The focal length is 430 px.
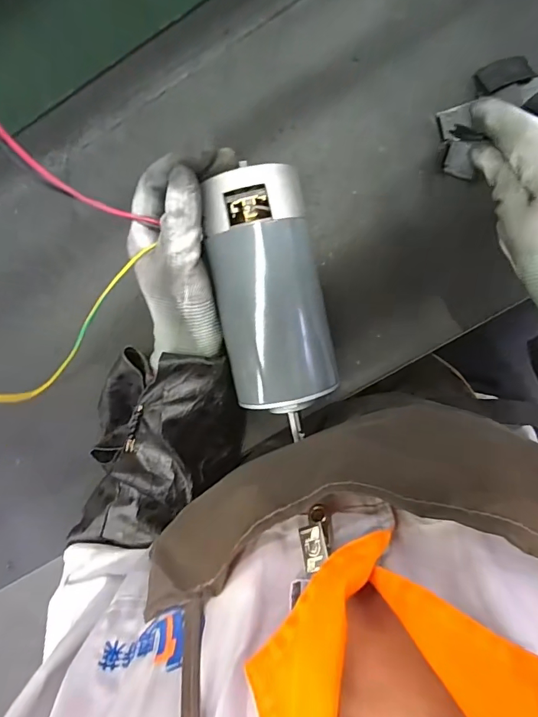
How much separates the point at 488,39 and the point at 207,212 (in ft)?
0.86

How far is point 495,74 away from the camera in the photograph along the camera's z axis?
0.33 metres

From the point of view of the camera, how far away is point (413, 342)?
0.38m

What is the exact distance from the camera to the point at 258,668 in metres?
0.17

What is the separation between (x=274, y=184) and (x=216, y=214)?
4.4 centimetres

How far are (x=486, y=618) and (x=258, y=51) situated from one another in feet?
1.31

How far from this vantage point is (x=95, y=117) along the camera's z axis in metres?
0.36

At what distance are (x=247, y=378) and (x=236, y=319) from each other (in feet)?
0.15

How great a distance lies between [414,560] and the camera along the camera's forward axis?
204 millimetres

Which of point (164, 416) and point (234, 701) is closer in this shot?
point (234, 701)

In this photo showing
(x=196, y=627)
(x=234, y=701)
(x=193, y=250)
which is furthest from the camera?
(x=193, y=250)

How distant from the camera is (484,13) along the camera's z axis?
0.33m

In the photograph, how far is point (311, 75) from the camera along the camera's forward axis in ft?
1.13

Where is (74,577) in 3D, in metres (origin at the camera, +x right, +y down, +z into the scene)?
(-0.136, 0.152, 0.307)

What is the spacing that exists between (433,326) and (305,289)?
12.9 centimetres

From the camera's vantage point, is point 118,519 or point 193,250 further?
point 118,519

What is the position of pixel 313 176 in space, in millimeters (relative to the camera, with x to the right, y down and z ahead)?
(37, -151, 355)

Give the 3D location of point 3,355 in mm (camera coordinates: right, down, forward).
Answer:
(-243, -4, 394)

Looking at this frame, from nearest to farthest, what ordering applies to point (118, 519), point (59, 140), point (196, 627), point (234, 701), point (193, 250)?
point (234, 701) → point (196, 627) → point (193, 250) → point (118, 519) → point (59, 140)

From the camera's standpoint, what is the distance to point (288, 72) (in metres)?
0.34

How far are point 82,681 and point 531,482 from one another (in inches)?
8.89

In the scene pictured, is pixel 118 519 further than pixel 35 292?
No

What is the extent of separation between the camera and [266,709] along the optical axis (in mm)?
160
